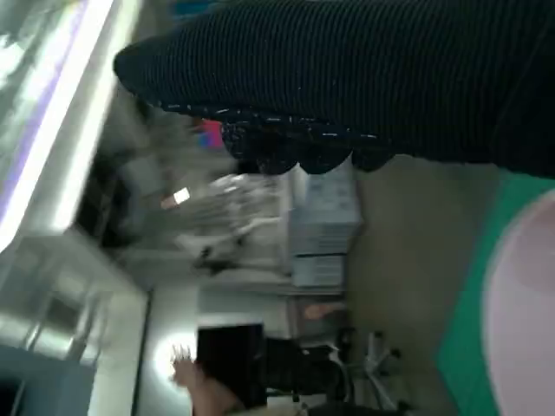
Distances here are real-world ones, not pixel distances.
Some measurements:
How much is the distance from the spot at (x=370, y=318) to the spot at (x=389, y=344)? No need to be exact.
Answer: Approx. 0.5 metres
Are the camera and the spot at (x=370, y=318) separated by more than 1 metre? Reply YES or NO.
Answer: YES
Which of these is closer to the viewer: the spot at (x=401, y=223) or the spot at (x=300, y=232)?
Answer: The spot at (x=401, y=223)
How far is the spot at (x=370, y=222) located from the spot at (x=429, y=267)? No need to be exact.
Answer: Approx. 1.1 metres
Find out if the spot at (x=370, y=222) is farther than 5 metres from the camera
Reply YES or NO.
Answer: NO
Please verify whether the lens is less than 7 metres from the spot at (x=371, y=196). Reply YES or NO.
Answer: YES
camera to the spot at (x=429, y=267) distance pls
No need to be exact.
Answer: Approx. 1.9 metres
